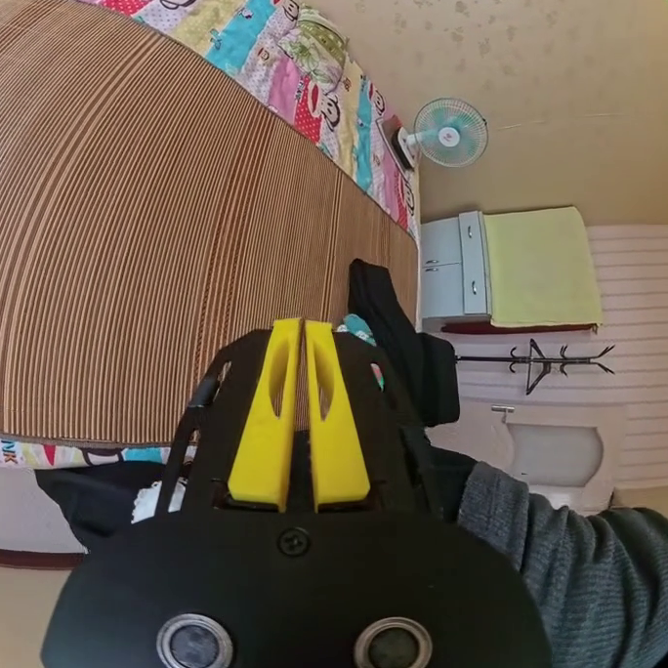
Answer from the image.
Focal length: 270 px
Report the depth value at point (346, 103). Measure in m. Reply in plain English.
Approximately 0.944 m.
Report the depth value at point (469, 117). Measure in m. Reply in plain English.
Approximately 1.054 m.
Report the depth value at point (508, 354). Measure in m. Reply in plain English.
Approximately 2.273 m.
Report the depth value at point (393, 291). Measure in m. Reply in plain English.
Approximately 0.939 m.
Report the depth value at point (413, 234). Measure in m. Reply in plain English.
Approximately 1.371 m.
Report the depth value at point (145, 374). Measure in m. Reply in plain English.
Approximately 0.395 m.
Where along the depth axis is point (504, 272), counting from the camera (m)? Reply in plain English.
Depth: 2.153 m.
What's the 3D distance point (469, 117) to point (413, 234) (m)? Reply in plain English.
Somewhere around 0.722 m.
